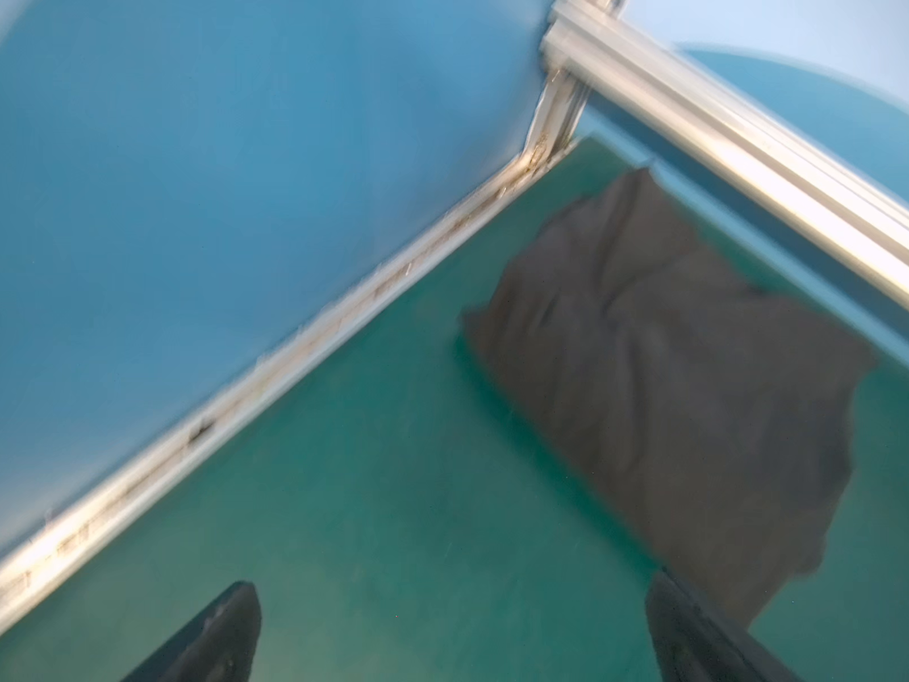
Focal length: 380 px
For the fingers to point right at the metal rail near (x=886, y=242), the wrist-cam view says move up.
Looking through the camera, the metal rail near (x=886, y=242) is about 0.259 m away.
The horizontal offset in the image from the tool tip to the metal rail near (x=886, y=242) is 0.302 m right.
